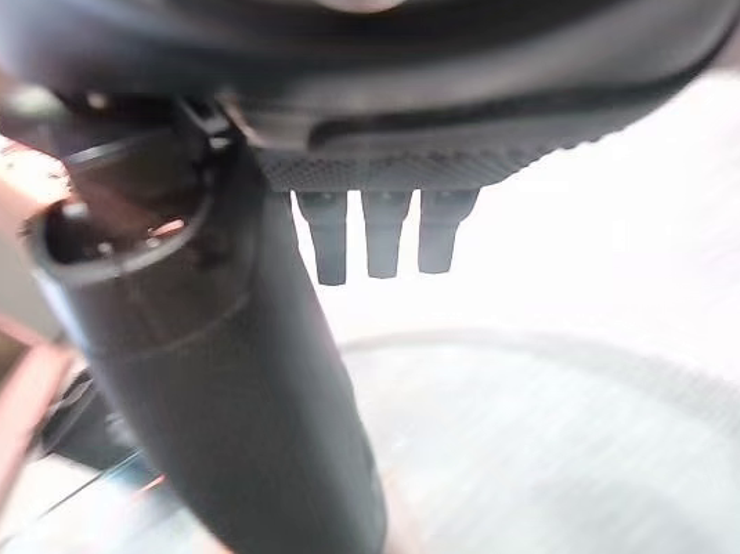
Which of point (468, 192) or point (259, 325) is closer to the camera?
point (259, 325)

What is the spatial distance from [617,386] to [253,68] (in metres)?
0.546

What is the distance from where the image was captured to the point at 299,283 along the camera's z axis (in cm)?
6.6

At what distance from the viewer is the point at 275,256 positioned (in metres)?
0.061

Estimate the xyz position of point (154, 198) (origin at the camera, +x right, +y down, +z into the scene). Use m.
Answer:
(-0.028, -0.010, 0.054)

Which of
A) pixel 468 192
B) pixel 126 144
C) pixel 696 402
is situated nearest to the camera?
pixel 126 144

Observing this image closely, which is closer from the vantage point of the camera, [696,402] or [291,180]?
[291,180]

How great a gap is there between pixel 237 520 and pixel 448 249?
0.270 feet

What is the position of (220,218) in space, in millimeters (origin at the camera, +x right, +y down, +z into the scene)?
(-19, -8, 54)

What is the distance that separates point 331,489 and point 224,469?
21 mm

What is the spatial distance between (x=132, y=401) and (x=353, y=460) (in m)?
0.042

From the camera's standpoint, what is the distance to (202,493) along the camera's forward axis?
0.227 ft

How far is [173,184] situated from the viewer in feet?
0.178

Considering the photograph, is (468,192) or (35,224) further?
(468,192)

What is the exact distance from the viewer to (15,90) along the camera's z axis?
0.049 meters

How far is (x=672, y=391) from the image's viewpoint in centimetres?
44.4

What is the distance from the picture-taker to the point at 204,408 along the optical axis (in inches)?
2.41

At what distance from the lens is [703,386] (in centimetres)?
42.9

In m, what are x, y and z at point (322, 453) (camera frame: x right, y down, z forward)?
(-0.008, 0.032, 0.072)

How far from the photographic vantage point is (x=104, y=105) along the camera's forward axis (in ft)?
0.168

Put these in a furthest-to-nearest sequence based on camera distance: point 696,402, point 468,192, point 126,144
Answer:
point 696,402, point 468,192, point 126,144

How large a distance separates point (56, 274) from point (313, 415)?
1.70 inches
